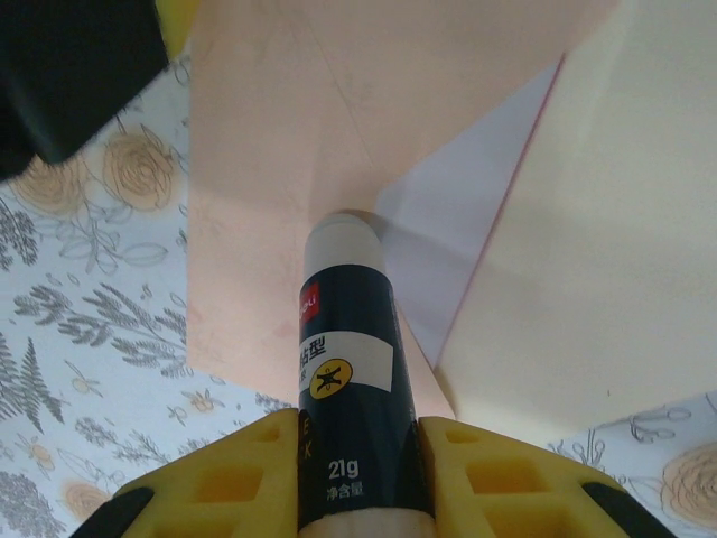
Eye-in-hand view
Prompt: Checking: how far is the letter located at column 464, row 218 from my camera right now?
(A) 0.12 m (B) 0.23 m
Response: A

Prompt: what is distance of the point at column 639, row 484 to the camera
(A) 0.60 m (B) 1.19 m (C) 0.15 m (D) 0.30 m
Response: C

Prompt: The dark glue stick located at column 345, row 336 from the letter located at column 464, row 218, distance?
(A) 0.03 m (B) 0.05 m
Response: B

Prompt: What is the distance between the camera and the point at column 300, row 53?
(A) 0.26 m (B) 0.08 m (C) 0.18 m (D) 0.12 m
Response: D

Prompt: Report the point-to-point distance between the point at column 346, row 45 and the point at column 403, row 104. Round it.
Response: 0.02 m

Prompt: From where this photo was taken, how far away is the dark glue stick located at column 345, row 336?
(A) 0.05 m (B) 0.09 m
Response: B

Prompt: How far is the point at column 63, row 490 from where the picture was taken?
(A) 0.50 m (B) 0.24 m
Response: B

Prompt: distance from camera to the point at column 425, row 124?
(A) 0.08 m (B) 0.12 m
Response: B

